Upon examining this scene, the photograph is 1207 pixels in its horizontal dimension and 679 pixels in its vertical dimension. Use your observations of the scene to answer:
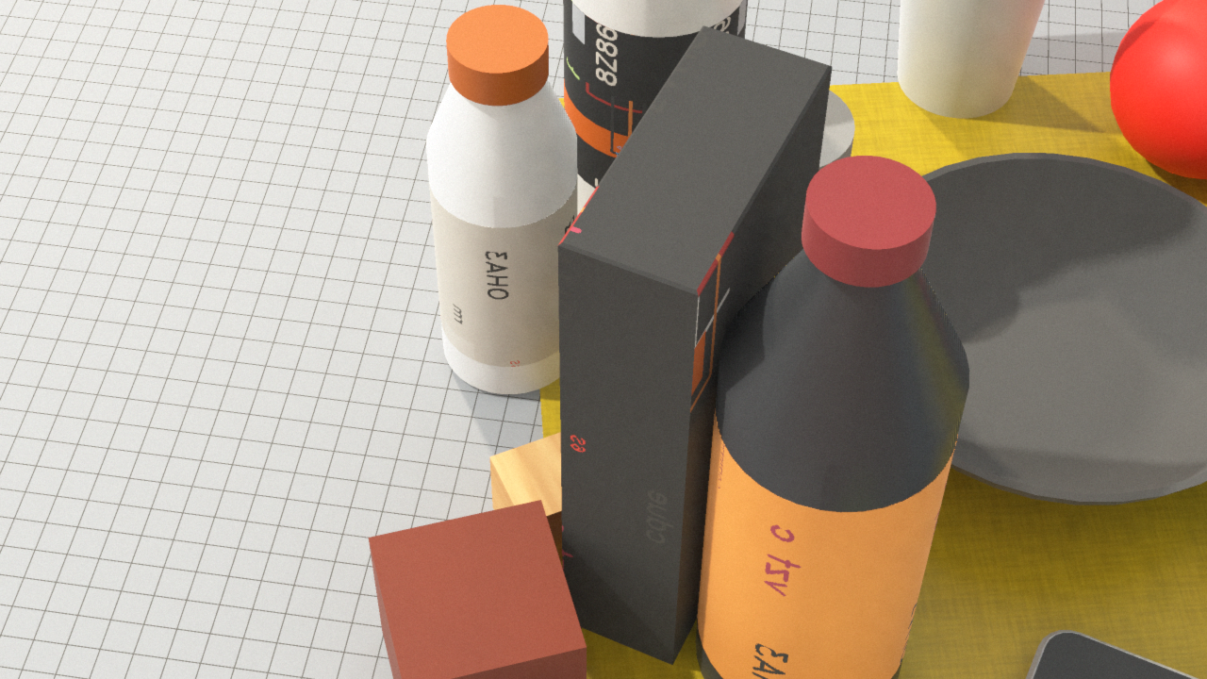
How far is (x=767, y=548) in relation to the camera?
0.519 m

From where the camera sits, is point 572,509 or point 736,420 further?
point 572,509

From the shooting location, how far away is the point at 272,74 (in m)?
0.773

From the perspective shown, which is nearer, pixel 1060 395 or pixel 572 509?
pixel 572 509

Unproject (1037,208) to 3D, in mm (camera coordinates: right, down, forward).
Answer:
(154, -46, 700)

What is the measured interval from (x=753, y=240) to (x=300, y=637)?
206mm

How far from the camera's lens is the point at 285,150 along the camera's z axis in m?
0.747

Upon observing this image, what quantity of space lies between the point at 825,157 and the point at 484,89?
0.397 feet

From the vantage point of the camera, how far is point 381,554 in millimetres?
567

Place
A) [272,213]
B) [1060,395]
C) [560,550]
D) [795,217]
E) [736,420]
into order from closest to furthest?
[736,420] → [795,217] → [560,550] → [1060,395] → [272,213]

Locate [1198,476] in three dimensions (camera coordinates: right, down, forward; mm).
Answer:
(183, 42, 607)

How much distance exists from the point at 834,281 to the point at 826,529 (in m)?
0.075

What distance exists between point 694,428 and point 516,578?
8.1cm

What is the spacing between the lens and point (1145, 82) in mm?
704

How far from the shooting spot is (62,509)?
641 millimetres

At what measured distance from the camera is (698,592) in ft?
1.971

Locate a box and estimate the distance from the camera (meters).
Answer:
[669,320], 0.481 meters

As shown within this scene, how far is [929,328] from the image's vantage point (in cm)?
47.6
